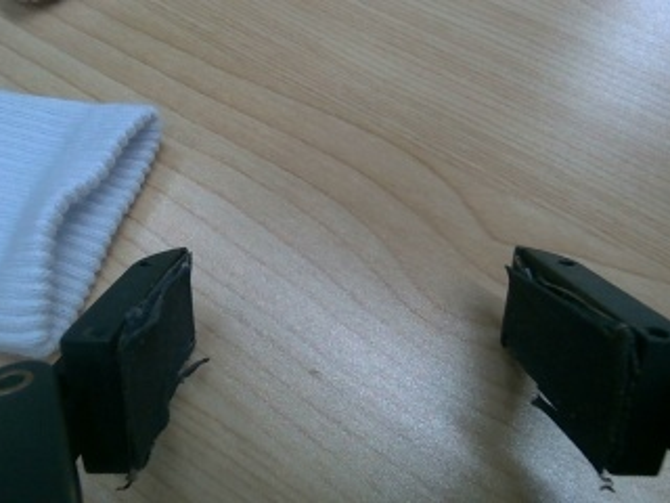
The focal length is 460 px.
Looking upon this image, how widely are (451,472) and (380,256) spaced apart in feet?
0.165

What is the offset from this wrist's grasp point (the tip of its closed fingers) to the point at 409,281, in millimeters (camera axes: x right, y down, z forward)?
(16, 1, 0)

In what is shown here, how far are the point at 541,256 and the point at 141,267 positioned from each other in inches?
2.87

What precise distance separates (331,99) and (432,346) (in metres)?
0.079

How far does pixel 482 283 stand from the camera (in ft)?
0.372

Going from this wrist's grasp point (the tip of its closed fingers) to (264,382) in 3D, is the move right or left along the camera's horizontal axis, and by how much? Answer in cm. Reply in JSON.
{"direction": "left", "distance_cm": 1.8}

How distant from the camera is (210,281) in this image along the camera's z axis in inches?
4.36

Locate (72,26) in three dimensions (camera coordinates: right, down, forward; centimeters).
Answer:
(-9.1, -7.8, 15.1)

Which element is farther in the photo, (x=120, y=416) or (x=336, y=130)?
(x=336, y=130)

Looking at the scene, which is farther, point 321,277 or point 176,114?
point 176,114

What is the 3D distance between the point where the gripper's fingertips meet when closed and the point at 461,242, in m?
0.032

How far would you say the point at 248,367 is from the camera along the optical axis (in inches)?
4.01

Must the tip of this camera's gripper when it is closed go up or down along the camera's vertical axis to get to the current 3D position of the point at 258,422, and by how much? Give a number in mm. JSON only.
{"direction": "down", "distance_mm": 30}

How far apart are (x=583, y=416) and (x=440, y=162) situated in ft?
0.253

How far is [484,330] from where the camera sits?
4.26 inches

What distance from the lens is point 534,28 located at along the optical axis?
0.514 feet

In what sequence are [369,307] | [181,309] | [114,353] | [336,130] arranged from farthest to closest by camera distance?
[336,130], [369,307], [181,309], [114,353]

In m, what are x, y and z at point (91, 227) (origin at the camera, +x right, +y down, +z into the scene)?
(-0.060, -0.006, 0.109)

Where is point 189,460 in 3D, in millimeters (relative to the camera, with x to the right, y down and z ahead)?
(-30, 43, 93)

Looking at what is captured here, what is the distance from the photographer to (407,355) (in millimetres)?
105

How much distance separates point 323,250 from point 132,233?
1.97 inches

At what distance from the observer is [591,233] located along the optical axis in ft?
0.397

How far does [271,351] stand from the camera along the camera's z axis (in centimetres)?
10.4

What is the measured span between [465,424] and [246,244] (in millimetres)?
66

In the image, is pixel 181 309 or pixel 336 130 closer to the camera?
pixel 181 309

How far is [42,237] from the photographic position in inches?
3.79

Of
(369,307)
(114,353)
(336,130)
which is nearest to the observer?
(114,353)
